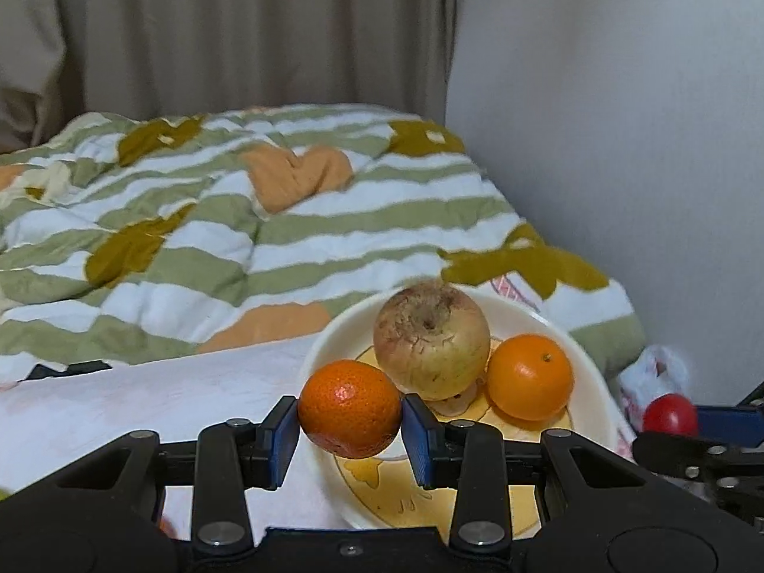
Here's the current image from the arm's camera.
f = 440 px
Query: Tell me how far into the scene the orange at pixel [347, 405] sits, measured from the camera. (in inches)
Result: ~5.2 inches
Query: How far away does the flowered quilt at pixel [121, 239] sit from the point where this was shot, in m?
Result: ~0.647 metres
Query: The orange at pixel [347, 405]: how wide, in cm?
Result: ~3.3 centimetres
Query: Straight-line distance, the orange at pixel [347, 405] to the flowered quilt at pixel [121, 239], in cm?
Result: ~65.1 centimetres
